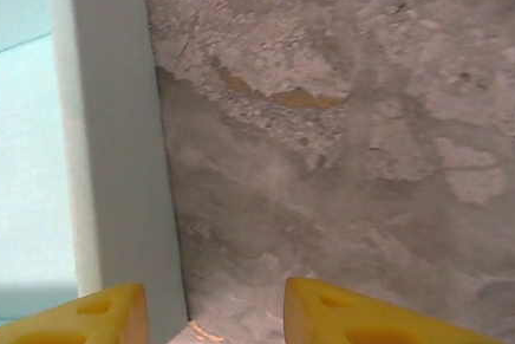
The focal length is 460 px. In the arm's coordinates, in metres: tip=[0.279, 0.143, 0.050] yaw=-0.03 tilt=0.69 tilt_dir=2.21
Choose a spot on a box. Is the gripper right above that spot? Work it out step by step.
Box: pixel (0, 192)
Spot straight below the gripper: (274, 267)
Gap right in the image ≈ -0.104 m
Gap up in the image ≈ 0.020 m
Image right, in the arm's axes = (cos(yaw), sin(yaw)) = (cos(-0.03), sin(-0.03)) = (1.000, -0.030)
Image up, in the arm's axes = (-sin(yaw), cos(yaw)) = (0.030, 1.000)
Move = gap right * image right + gap up * image up = -0.104 * (1.000, -0.030) + 0.020 * (0.030, 1.000) = (-0.103, 0.023) m
Target = tip + move = (0.279, 0.143) + (-0.103, 0.023) = (0.176, 0.166) m
Length of the move = sqrt((-0.103)^2 + 0.023^2) = 0.106 m
Lined up (within 0.02 m)? 0.106 >= 0.02, so no
